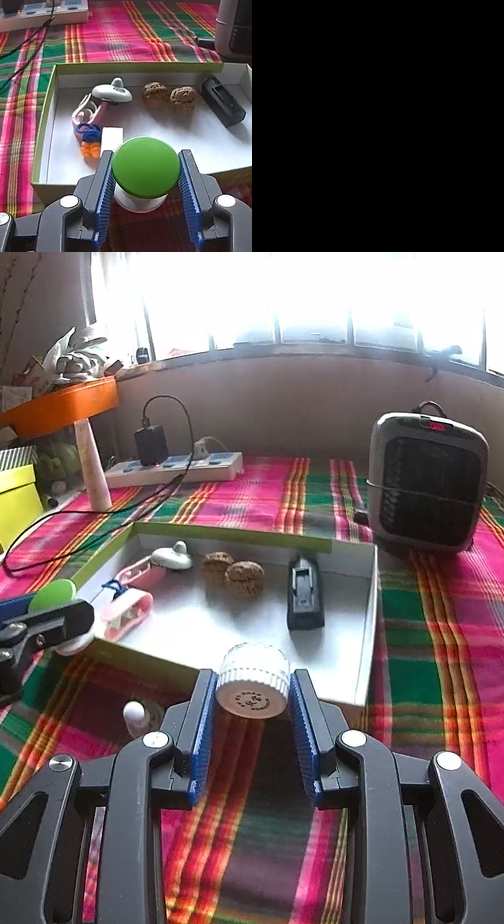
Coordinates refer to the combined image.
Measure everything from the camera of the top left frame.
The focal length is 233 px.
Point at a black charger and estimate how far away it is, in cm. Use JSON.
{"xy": [223, 101], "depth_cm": 24.6}
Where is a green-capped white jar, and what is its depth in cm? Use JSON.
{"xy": [145, 169], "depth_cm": 10.2}
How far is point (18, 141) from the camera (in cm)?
20.1
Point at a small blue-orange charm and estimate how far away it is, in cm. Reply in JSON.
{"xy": [88, 139], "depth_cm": 19.3}
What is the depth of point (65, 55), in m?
0.317
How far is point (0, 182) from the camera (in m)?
0.166
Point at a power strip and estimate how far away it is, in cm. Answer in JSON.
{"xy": [33, 15], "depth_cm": 37.4}
